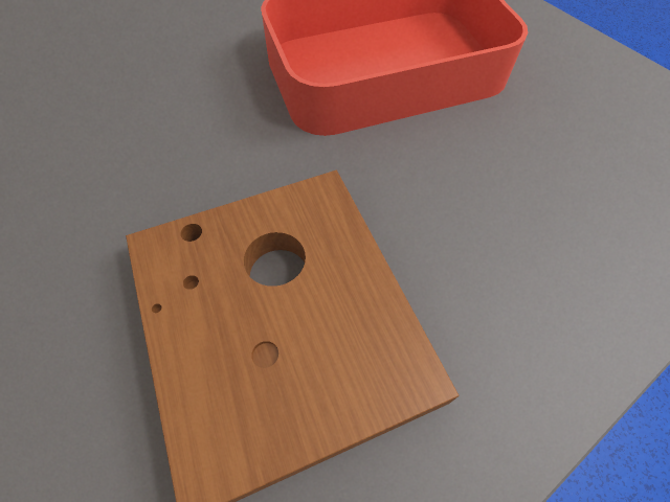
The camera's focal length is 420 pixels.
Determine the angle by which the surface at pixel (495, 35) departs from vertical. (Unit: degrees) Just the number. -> 0
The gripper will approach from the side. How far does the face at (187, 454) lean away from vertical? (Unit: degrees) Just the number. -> 90
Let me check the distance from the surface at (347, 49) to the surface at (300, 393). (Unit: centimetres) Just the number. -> 39
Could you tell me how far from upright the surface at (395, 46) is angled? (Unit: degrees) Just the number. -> 90
